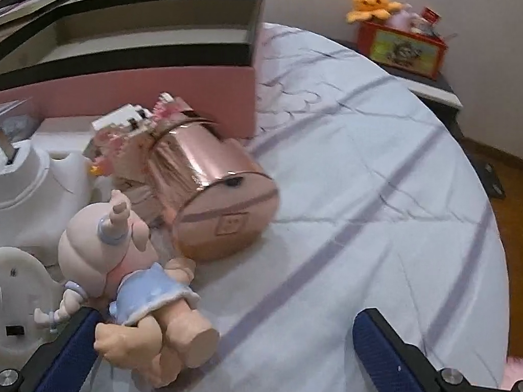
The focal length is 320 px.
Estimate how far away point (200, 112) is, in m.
0.174
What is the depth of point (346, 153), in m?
0.170
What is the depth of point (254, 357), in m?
0.104
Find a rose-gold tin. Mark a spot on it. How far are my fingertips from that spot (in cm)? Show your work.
Where the fingertips would meet: pixel (229, 311), depth ≈ 12.9 cm
Rose-gold tin: pixel (217, 196), depth ≈ 11.1 cm
Forward = object depth - fingertip depth = 11.1 - 12.9 = -1.8 cm
Right of the fingertips ≈ -0.5 cm
Down from the fingertips ≈ -4.7 cm
Total distance = sqrt(forward^2 + right^2 + down^2) = sqrt((-1.8)^2 + (-0.5)^2 + (-4.7)^2) = 5.1 cm
